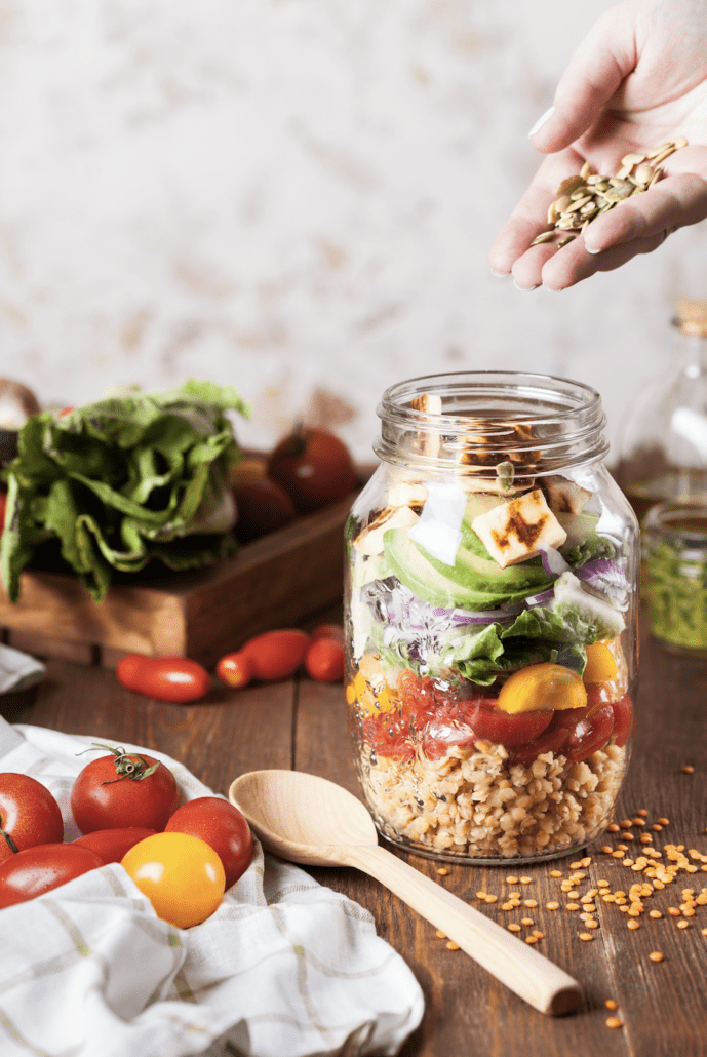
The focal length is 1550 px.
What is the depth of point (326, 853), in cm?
55.0
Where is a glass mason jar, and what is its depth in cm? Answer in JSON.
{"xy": [493, 621], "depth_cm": 53.1}
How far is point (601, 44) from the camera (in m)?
0.642
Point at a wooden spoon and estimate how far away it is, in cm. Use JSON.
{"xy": [355, 844], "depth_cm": 55.3}
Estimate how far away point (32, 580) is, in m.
0.743
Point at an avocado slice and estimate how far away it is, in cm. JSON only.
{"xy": [462, 575], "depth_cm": 53.1}
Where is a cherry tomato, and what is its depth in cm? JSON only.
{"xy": [124, 793], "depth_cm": 55.5}
